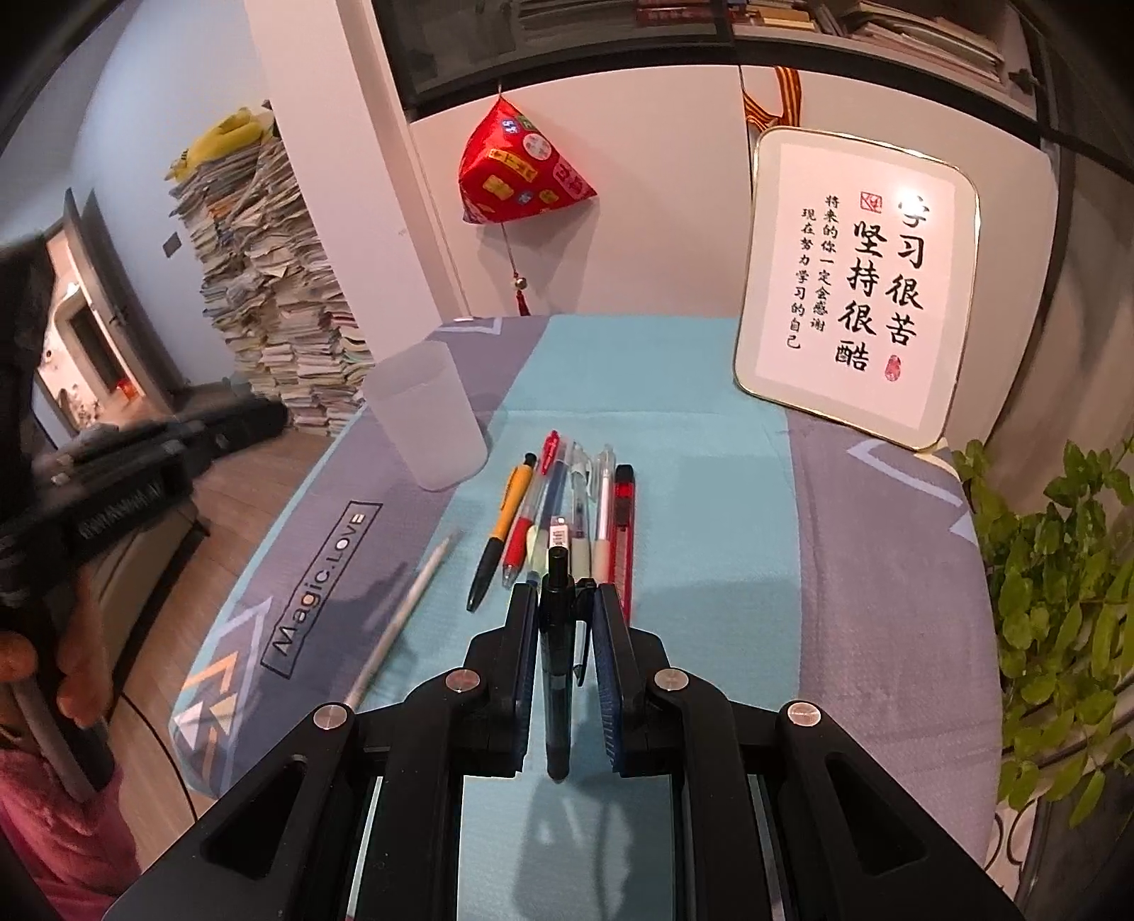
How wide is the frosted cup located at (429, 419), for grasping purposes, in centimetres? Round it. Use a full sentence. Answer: Width-wise, the frosted cup located at (429, 419) comes in at 7 cm.
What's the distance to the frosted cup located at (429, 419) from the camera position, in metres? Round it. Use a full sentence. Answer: The depth of the frosted cup located at (429, 419) is 0.30 m.
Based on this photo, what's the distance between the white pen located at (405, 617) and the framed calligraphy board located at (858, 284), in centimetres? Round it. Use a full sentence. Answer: The straight-line distance between the white pen located at (405, 617) and the framed calligraphy board located at (858, 284) is 41 cm.
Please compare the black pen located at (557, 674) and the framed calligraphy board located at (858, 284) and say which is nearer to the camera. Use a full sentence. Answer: Comparing the black pen located at (557, 674) and the framed calligraphy board located at (858, 284), the smaller distance from the camera belongs to the black pen.
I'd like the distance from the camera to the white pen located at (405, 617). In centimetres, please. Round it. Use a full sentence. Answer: The z-distance from the camera to the white pen located at (405, 617) is 27 cm.
